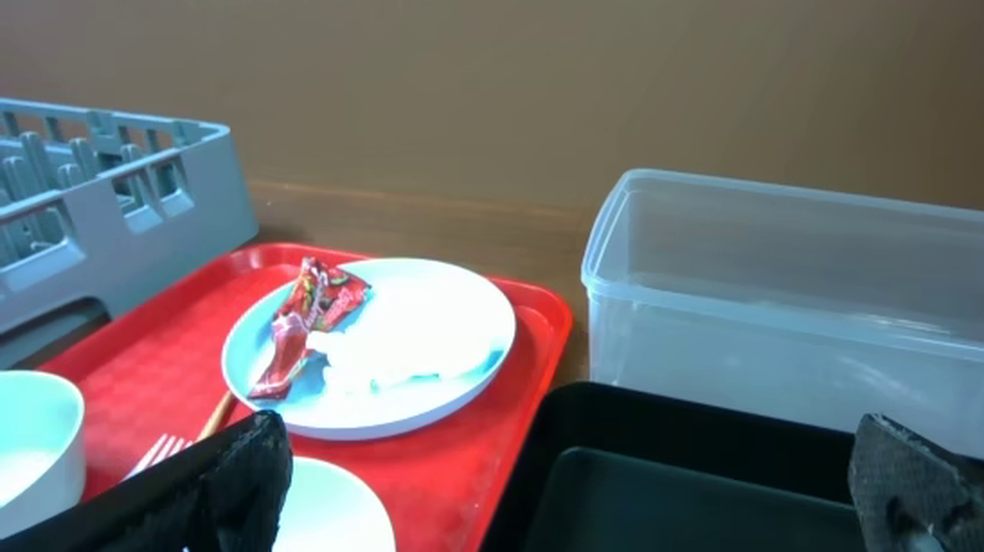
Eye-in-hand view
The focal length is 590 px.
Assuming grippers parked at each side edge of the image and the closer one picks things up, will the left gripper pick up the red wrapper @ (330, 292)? Yes.
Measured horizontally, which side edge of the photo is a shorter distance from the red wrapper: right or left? Left.
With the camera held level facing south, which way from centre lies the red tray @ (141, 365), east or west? East.
